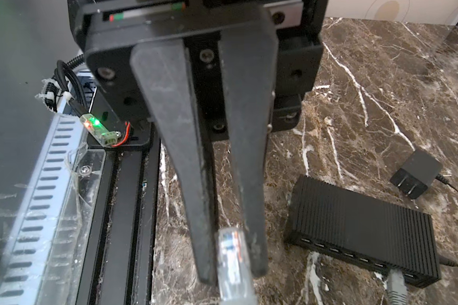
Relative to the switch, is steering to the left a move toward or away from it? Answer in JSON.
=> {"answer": "away from"}
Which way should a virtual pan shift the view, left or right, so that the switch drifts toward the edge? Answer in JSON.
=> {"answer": "left"}
